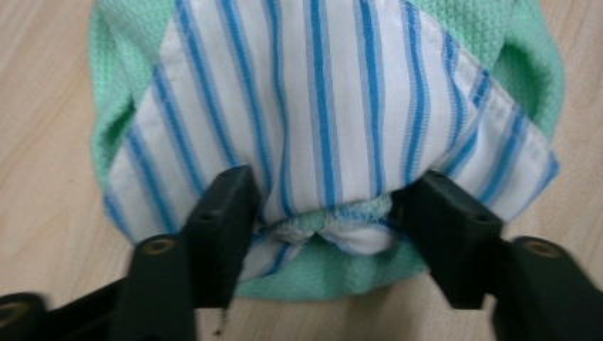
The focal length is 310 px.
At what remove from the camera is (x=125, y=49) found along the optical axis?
0.097 metres

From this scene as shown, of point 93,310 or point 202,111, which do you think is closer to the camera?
point 93,310

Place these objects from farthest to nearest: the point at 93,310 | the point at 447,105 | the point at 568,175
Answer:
the point at 568,175
the point at 447,105
the point at 93,310

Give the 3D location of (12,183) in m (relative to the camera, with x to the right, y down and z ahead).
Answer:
(-0.112, 0.005, 0.119)

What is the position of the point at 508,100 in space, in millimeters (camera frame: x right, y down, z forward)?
(56, -19, 84)

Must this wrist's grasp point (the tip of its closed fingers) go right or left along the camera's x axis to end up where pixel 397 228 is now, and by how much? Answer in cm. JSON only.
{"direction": "right", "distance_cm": 1.9}

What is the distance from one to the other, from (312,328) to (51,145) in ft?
0.399

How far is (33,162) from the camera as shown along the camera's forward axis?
120 mm

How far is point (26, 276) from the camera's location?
4.43 inches

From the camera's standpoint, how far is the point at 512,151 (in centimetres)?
8.7

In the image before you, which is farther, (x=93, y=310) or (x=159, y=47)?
(x=159, y=47)

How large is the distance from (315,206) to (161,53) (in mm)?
62

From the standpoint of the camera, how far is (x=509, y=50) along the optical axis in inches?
3.73

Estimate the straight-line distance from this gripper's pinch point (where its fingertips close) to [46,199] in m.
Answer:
0.107

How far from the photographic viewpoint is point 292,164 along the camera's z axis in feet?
0.272

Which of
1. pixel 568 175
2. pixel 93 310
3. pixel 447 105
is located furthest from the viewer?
pixel 568 175

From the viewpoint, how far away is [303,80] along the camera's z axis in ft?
0.264

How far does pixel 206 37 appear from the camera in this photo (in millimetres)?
87

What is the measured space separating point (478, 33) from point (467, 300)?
0.233 ft

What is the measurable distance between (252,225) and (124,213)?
1.50 inches

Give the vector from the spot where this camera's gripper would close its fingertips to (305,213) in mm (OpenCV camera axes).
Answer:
(-9, 4, -29)

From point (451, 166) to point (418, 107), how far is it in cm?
2.2

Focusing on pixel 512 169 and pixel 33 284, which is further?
pixel 33 284

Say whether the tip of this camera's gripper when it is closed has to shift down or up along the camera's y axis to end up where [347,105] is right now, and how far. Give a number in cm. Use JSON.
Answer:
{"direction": "up", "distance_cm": 2.4}

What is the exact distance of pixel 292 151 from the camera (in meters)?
0.083

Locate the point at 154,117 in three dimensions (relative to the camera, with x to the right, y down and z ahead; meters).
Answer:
(-0.043, -0.015, 0.089)

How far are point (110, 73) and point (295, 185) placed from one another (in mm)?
78
